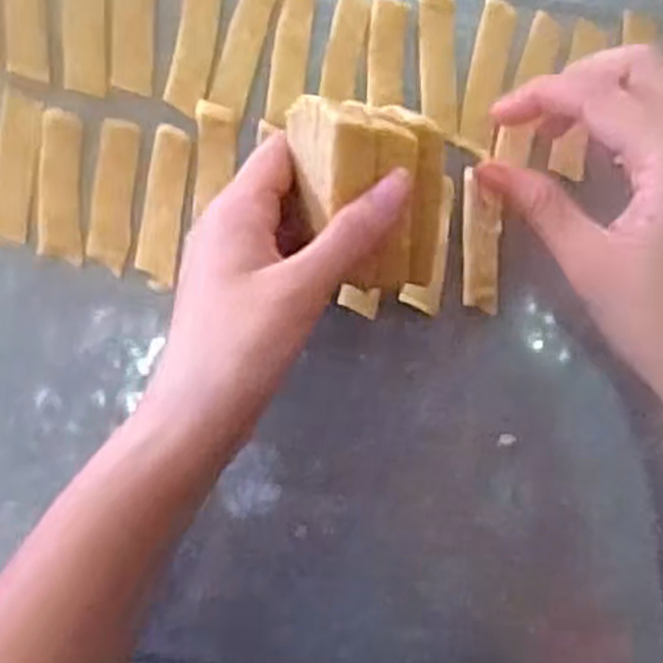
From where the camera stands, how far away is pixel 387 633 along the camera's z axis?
0.407m

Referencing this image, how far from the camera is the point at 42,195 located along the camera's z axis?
41.3cm

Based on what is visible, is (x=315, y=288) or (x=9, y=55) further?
(x=9, y=55)

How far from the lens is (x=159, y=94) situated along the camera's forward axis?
413 millimetres

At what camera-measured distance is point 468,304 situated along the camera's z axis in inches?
16.39

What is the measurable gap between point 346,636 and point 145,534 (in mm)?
132

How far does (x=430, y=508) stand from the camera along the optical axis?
0.416 meters

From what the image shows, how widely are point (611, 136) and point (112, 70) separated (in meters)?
0.215

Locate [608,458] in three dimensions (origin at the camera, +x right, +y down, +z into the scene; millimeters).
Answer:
(126, 58, 419)

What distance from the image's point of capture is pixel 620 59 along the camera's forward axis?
0.332 metres

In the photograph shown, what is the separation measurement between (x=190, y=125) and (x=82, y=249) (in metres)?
0.070

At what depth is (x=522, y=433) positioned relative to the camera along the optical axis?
41.9 centimetres

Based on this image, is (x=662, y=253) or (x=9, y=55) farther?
(x=9, y=55)

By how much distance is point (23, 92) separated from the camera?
16.23 inches

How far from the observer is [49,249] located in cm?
41.2

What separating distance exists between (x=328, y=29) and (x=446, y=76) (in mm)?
55

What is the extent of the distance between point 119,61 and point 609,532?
29.8 cm

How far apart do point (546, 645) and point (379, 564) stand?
8.4cm

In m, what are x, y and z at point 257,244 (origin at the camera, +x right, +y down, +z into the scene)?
(-0.025, -0.030, 0.330)

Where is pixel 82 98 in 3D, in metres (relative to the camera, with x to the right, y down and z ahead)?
(-0.104, -0.098, 0.413)
